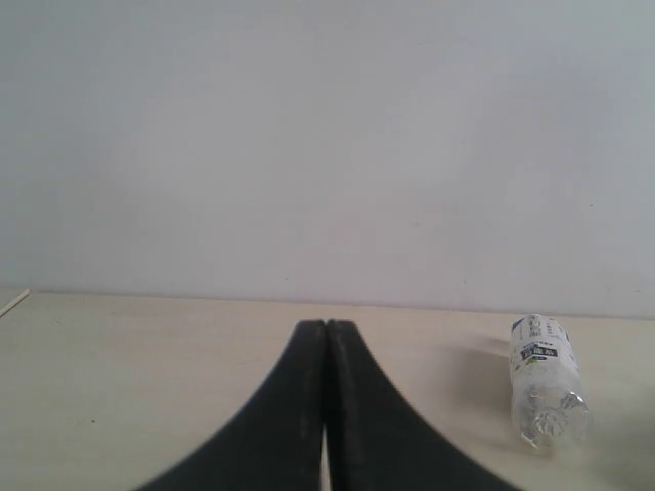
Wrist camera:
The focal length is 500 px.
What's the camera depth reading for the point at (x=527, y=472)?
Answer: It's 42.8 cm away.
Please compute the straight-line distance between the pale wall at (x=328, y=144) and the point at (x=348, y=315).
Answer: About 23.5 cm, straight-line.
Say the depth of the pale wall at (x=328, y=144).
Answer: Somewhere near 61.8 cm.
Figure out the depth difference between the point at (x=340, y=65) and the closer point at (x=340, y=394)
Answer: Estimated 49.3 cm.
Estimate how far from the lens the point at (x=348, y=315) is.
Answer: Approximately 68.7 cm.
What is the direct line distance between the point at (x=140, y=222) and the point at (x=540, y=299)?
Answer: It's about 55.4 cm.
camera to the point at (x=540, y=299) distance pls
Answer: About 70.0 cm from the camera.
